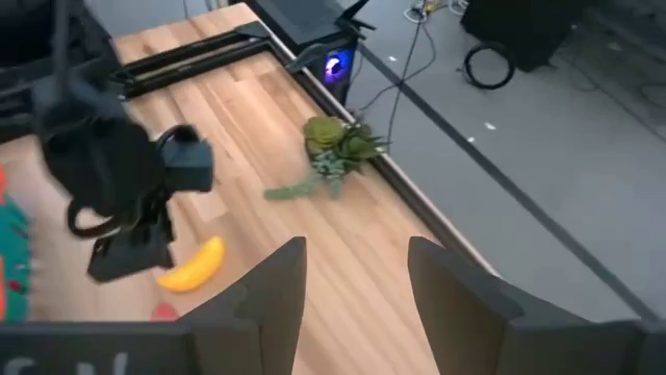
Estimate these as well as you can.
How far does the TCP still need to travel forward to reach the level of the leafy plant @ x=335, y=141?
That'd be 16.6 inches.

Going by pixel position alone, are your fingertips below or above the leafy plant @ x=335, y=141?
The fingertips appear below the leafy plant @ x=335, y=141 in the shot.

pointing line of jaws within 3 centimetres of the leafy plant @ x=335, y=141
No

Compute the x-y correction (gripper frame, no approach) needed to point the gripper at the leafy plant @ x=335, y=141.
You'd move 0.1 inches to the left and 2.3 inches down.

